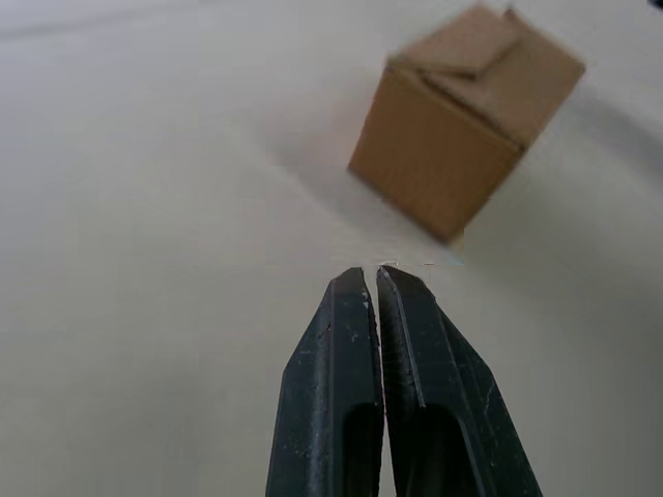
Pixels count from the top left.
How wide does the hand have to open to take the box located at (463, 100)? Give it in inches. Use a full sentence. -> The width of the box located at (463, 100) is 2.7 inches.
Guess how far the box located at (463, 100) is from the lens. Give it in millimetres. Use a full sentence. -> The box located at (463, 100) appears at a camera distance of 165 millimetres.
